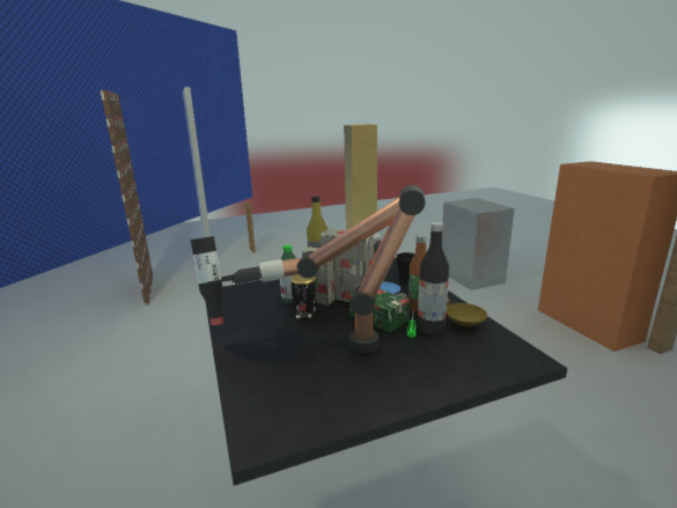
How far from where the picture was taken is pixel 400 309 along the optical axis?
1.12m

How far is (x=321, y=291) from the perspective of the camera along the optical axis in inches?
49.82

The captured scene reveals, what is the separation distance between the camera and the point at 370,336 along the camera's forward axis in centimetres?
102.3

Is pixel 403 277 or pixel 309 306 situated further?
pixel 403 277

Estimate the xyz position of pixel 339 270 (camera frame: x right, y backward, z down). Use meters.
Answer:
(0.003, -1.265, 0.053)

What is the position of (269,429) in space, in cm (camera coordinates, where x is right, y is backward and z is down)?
(-13.6, -78.5, 34.4)

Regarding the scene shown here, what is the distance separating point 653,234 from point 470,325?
65.77 inches

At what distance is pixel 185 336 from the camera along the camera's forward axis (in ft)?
8.54

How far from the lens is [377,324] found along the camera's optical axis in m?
1.13

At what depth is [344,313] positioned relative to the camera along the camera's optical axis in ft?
4.00

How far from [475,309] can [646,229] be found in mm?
1529

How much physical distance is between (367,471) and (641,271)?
180.2cm

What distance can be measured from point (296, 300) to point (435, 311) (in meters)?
0.40

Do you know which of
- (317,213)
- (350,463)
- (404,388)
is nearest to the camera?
(404,388)

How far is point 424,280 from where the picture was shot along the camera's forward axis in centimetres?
106.1

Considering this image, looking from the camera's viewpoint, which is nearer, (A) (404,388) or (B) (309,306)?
(A) (404,388)

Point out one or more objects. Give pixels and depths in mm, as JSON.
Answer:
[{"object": "bowl", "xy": [466, 314], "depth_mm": 1181}, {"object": "bottle", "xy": [433, 285], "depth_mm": 1050}, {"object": "can", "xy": [303, 295], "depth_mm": 1187}]

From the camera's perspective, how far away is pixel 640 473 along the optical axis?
1.58m
